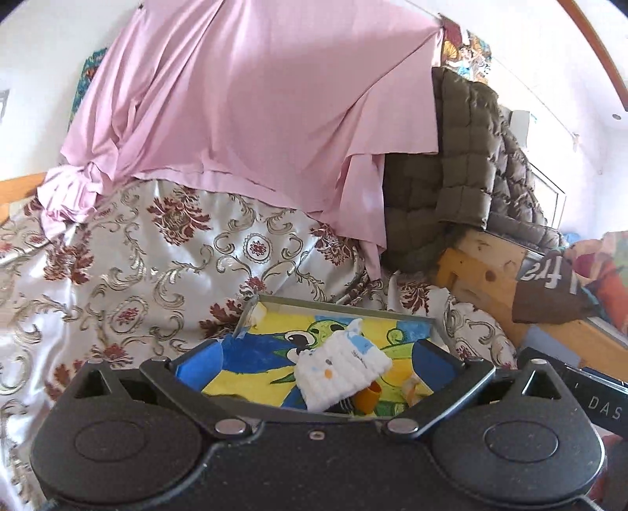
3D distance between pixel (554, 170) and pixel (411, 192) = 1.357 meters
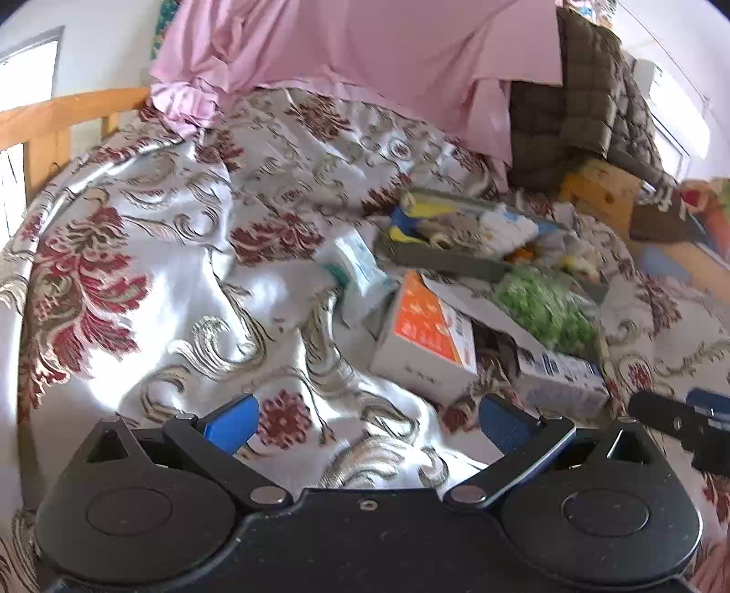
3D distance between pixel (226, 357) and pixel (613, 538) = 0.242 meters
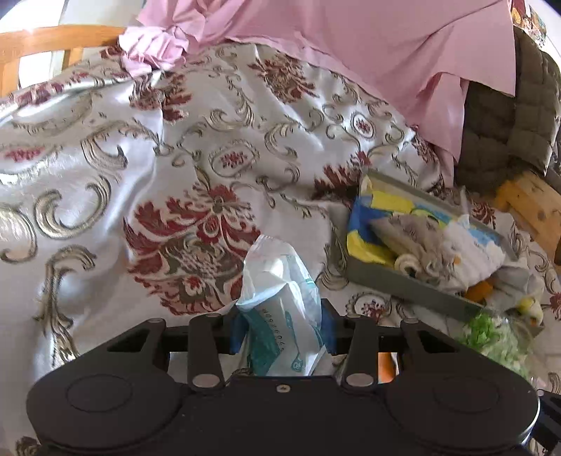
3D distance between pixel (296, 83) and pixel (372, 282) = 0.430 meters
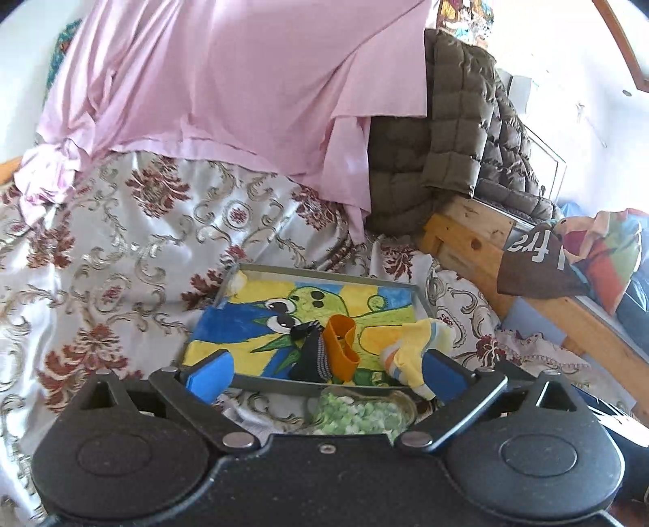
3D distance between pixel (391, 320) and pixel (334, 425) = 0.270 meters
